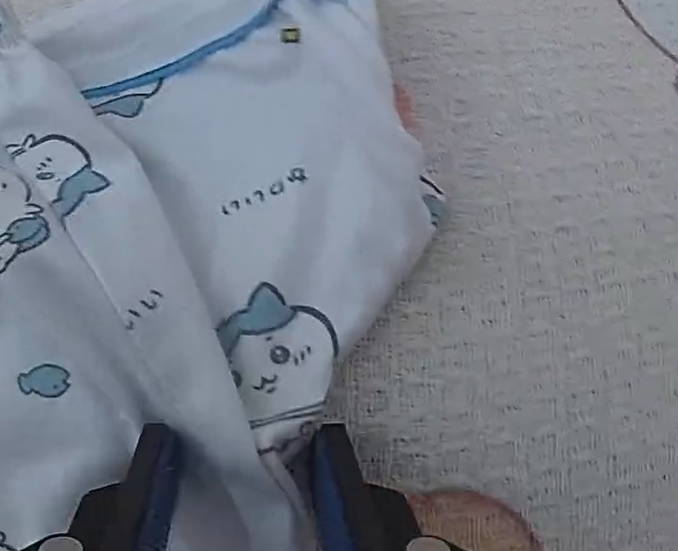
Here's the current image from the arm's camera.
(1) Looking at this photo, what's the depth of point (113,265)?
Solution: around 0.116 m
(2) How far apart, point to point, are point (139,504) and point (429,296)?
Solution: around 0.090 m
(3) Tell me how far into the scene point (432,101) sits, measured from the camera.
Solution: around 0.166 m
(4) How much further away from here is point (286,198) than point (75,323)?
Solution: around 0.026 m
